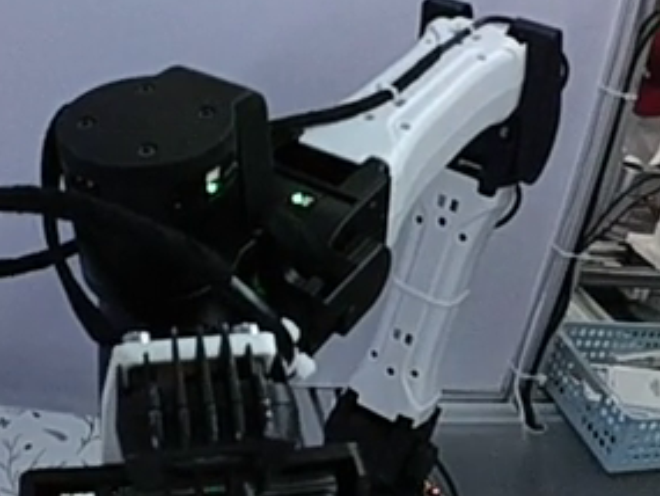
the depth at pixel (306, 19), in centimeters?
Estimated at 69.0 cm.
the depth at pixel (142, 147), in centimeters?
Estimated at 22.6 cm.
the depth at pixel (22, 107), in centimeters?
Estimated at 66.9 cm.
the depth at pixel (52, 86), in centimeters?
Estimated at 66.7 cm.
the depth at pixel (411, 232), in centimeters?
Estimated at 55.7 cm.
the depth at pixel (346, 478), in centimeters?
Estimated at 22.5 cm.
